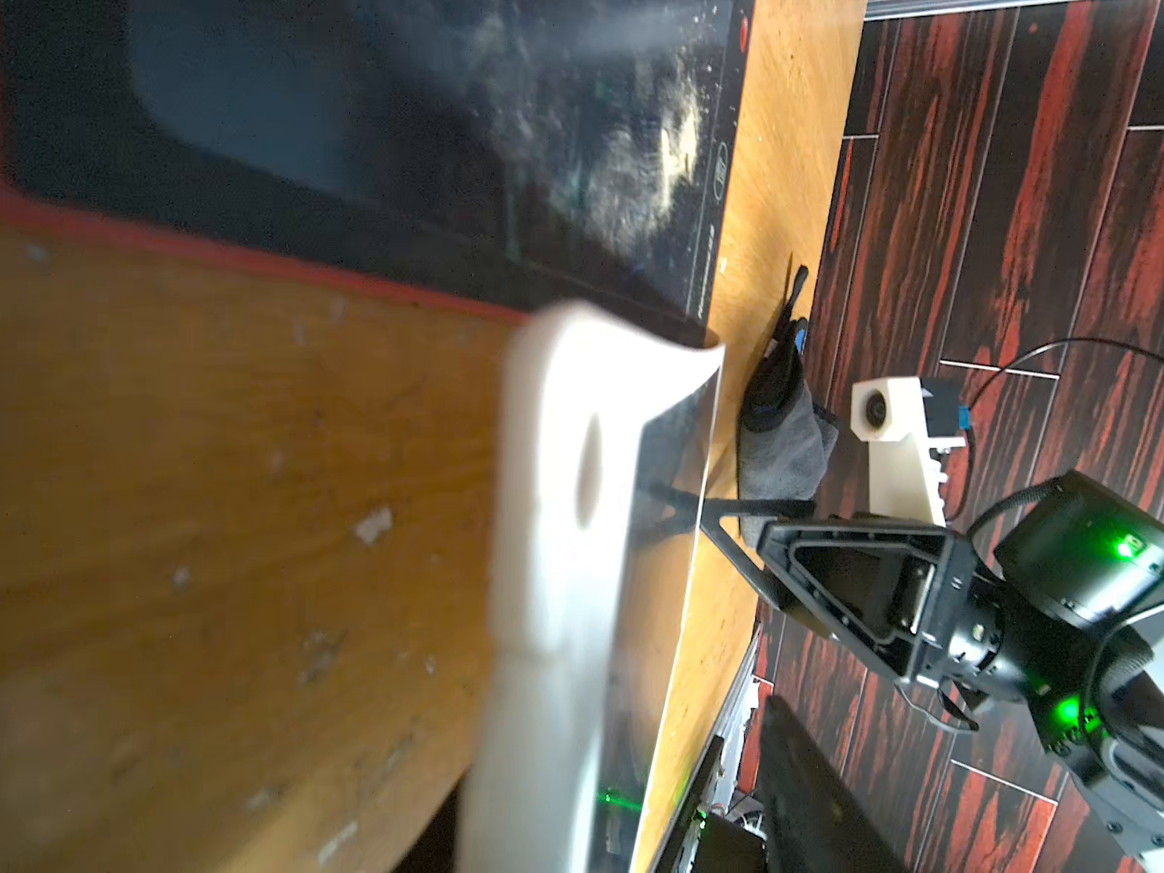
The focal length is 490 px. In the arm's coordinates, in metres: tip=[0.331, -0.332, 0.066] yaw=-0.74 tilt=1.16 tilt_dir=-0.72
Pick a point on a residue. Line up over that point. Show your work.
Residue: pixel (377, 522)
Going straight down, the gripper lands at: (440, 634)
Error right in the image ≈ -0.008 m
Error up in the image ≈ 0.034 m
Image right, in the arm's axes = (cos(yaw), sin(yaw)) = (cos(-0.74), sin(-0.74)) = (0.738, -0.674)
Image up, in the arm's axes = (-sin(yaw), cos(yaw)) = (0.674, 0.738)
Move = error right · image right + error up · image up = -0.008 · (0.738, -0.674) + 0.034 · (0.674, 0.738) = (0.017, 0.030) m
Target = tip + move = (0.331, -0.332) + (0.017, 0.030) = (0.348, -0.302) m
Length of the move = √(0.017² + 0.030²) = 0.034 m
Lined up before moving (within 0.02 m)? 0.034 ≥ 0.02, so no
